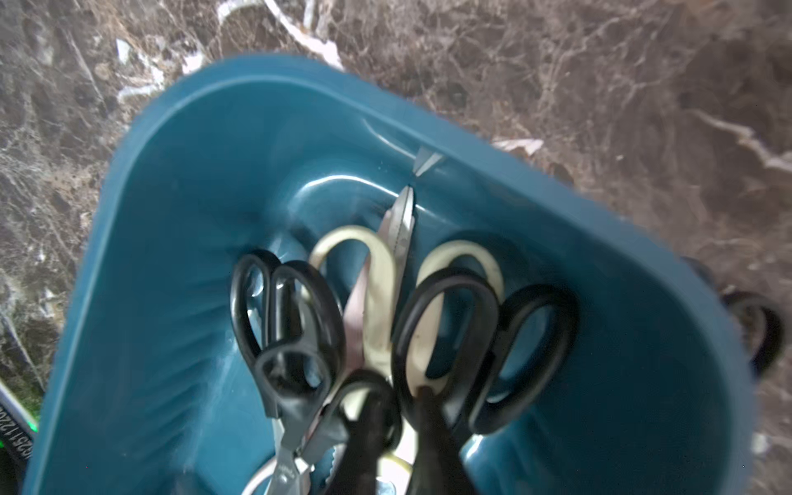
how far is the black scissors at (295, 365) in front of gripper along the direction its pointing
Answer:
In the gripper's forward direction, the gap from the tips to the black scissors at (295, 365) measures 1.6 cm.
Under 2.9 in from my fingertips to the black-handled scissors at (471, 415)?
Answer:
Yes.
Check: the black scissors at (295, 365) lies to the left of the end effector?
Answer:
Yes.
